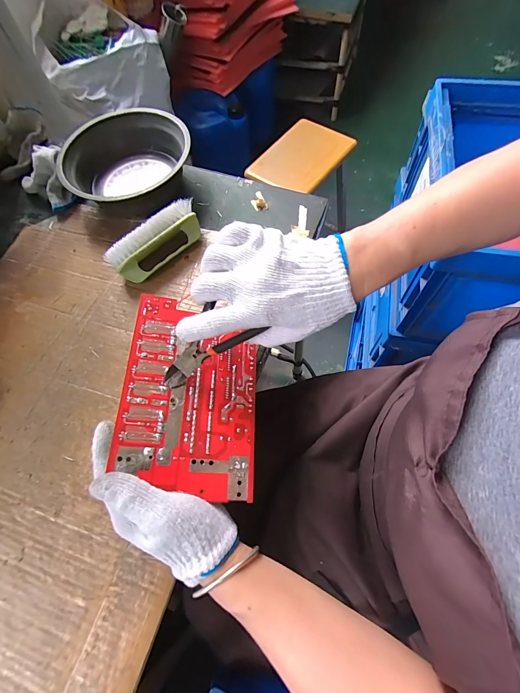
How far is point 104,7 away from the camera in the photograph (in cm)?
84.8

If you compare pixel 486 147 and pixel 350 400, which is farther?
pixel 486 147

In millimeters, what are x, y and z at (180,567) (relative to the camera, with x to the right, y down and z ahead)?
(-63, 175, 258)

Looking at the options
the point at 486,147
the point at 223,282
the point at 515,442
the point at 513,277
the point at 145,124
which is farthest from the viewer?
the point at 486,147

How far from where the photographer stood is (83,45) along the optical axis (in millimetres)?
820

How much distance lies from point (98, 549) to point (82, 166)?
52.7 centimetres

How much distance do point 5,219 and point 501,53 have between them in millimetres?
2746

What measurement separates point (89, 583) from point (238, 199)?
0.51 metres

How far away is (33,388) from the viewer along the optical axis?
0.39m

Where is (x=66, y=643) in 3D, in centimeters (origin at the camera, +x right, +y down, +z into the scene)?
(-16.9, 25.9, 28.3)

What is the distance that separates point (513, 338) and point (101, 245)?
1.622 ft

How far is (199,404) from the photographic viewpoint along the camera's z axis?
318 millimetres

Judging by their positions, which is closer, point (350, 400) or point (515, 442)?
point (515, 442)

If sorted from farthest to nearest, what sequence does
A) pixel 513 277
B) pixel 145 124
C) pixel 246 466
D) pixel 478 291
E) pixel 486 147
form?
pixel 486 147, pixel 145 124, pixel 478 291, pixel 513 277, pixel 246 466

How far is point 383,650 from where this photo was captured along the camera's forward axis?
24.8 centimetres

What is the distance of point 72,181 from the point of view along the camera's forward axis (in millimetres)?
447

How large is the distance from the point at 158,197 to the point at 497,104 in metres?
0.57

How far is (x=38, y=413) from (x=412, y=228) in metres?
0.43

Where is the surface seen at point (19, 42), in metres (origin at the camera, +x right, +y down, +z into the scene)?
(-0.453, -0.570, 0.611)

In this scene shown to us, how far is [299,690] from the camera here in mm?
234

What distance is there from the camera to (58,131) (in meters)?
0.71

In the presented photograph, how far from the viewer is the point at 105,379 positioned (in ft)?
1.27

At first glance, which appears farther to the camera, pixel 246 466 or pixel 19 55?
pixel 19 55
